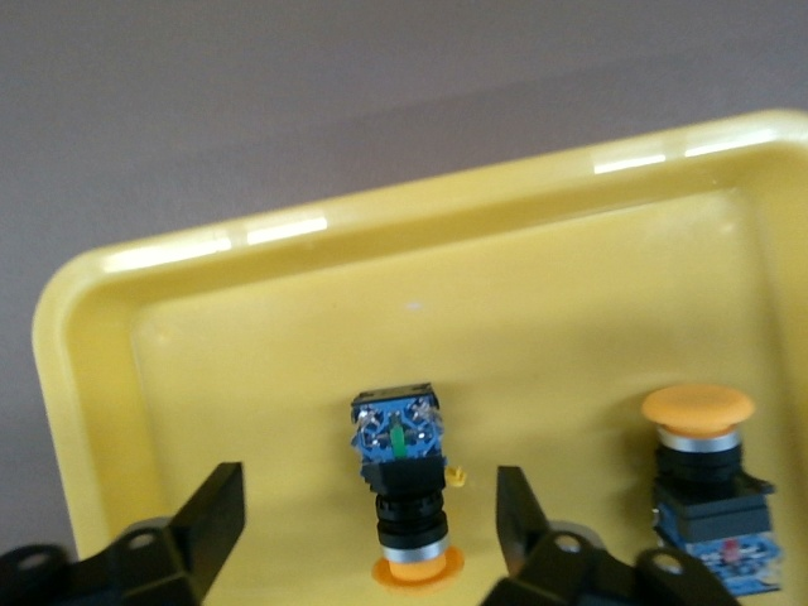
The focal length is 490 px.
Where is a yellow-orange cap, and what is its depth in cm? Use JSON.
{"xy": [418, 572], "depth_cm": 19.1}
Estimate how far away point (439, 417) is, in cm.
20.0
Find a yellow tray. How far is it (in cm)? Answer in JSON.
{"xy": [190, 379], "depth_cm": 22.5}
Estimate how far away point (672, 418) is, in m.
0.193
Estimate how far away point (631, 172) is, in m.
0.188
